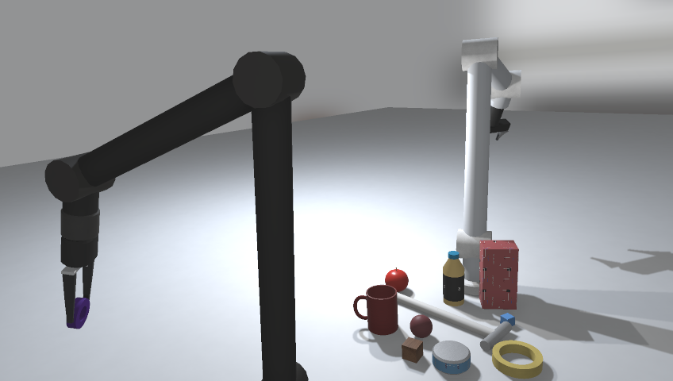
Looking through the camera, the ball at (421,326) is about 43.9 inches away.
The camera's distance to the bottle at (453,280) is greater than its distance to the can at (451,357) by 10.0 inches.
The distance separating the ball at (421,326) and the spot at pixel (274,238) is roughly 21.9 inches.
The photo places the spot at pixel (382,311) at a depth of 45.1 inches.
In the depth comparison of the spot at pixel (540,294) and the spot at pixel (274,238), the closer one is the spot at pixel (274,238).
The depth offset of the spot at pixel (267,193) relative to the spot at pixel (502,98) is -29.6 inches.
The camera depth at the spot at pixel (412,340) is 42.2 inches.
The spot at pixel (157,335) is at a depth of 48.7 inches.
